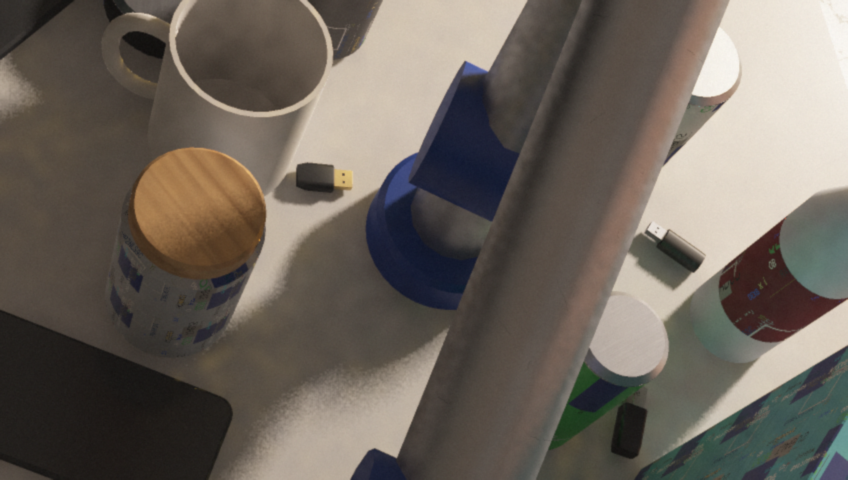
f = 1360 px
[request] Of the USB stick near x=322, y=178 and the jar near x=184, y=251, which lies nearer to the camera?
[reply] The jar
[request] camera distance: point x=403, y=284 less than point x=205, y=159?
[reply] No
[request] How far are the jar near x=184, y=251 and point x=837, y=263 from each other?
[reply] Approx. 357 mm
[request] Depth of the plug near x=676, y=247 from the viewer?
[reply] Approx. 889 mm
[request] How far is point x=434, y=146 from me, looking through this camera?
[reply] Approx. 713 mm
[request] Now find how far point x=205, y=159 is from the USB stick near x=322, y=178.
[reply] Approx. 159 mm
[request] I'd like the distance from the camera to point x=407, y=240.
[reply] Approx. 808 mm
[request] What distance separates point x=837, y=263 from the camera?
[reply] Approx. 752 mm
